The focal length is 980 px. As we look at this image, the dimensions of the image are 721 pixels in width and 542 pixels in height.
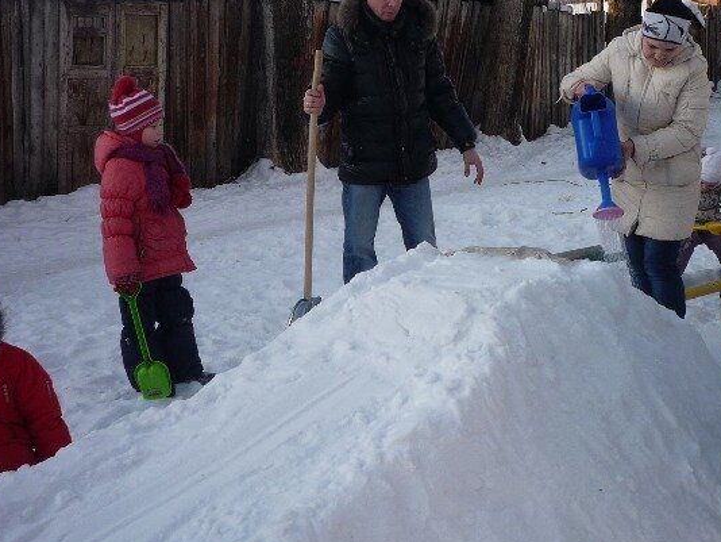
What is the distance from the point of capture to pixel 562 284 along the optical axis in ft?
9.72

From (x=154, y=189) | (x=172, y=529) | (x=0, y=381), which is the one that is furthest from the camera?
(x=154, y=189)

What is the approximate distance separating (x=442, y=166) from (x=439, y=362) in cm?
819

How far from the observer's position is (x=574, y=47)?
1402 centimetres

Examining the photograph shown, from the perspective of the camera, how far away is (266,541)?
7.13ft

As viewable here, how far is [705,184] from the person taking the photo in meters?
5.75

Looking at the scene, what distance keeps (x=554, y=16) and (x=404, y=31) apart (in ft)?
30.9

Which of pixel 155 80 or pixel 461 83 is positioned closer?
pixel 155 80

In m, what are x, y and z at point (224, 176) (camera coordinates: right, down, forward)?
(-1.37, -0.96, 9.91)

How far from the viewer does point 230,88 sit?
983cm

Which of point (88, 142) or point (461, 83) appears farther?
point (461, 83)

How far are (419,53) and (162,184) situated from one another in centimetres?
139

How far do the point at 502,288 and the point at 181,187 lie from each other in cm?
203

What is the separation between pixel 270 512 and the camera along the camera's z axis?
7.58 ft

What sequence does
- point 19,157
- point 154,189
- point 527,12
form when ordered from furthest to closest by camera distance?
point 527,12, point 19,157, point 154,189

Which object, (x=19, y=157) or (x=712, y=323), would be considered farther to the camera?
(x=19, y=157)

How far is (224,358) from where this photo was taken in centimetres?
504

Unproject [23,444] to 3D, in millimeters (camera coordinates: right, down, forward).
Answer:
(-1166, 597, 3452)

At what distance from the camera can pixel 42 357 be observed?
5055mm

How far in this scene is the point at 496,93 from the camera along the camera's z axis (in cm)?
1166

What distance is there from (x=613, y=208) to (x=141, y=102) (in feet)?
6.89

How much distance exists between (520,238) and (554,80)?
674 cm

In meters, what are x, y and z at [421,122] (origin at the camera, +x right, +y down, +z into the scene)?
(0.30, -0.72, 4.72)
